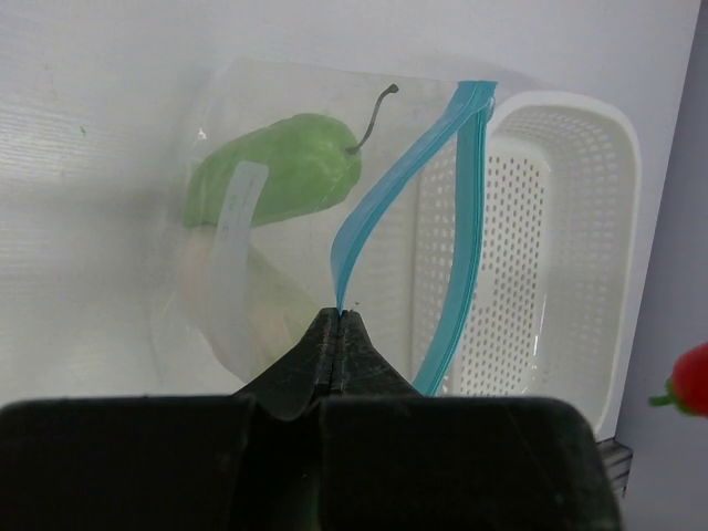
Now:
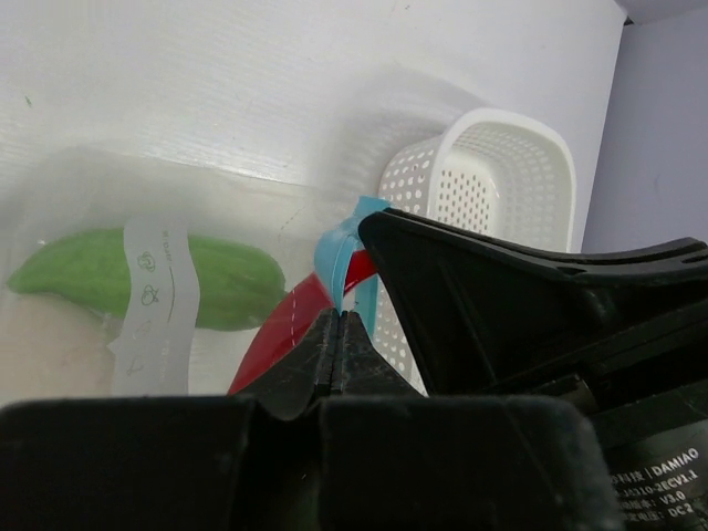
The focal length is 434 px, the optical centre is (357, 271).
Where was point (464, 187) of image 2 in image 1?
[514, 172]
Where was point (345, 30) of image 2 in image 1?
[379, 22]
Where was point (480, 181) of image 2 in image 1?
[533, 165]
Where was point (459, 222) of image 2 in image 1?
[510, 210]
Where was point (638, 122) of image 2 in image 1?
out of view
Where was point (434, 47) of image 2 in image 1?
[476, 27]
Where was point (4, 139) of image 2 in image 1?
[65, 166]
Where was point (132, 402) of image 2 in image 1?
on the gripper
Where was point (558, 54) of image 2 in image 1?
[623, 16]
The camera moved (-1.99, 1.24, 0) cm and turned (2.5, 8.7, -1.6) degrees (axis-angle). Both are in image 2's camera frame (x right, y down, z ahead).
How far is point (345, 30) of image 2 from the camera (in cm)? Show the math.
Same point in image 1: (379, 22)
Lens distortion: small
Without the rotation = (379, 22) rotated by (-2.5, -8.7, 1.6) degrees = (320, 46)
Parallax in x = 320 - 345 = -25 px
Pixels from centre = 320 - 357 = -37 px
Depth = (focal length * move right - pixels from centre * move ahead) / parallax = (434 * (-1.99) - (-37) * 0) / (-25) = (-863.66 - 0) / (-25) = -863.66 / (-25) = 34.5 cm
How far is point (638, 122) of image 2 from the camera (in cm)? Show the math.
Same point in image 1: out of view, so can't triangulate
Depth by eye ≈ 67.2 cm
